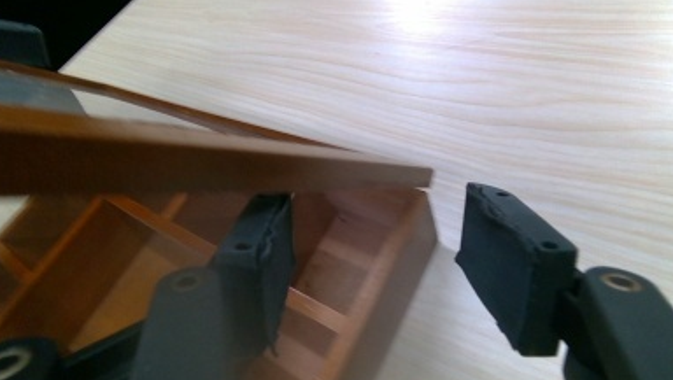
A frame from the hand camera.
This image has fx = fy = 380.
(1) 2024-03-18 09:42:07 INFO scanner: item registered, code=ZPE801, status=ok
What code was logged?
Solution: ZPE801
(2) how far the spot at 326,70 from the compartmented wooden box at 342,268
I need it in millimeters. A rough figure will do.
Solution: 176 mm
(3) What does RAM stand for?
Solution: Random access memory
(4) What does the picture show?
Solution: Dark gripper fingers are beside an open wooden box with compartments on a pale wood-grain surface.
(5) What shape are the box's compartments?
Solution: Rectangular
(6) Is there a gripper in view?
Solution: Yes, dark gripper fingers are visible.
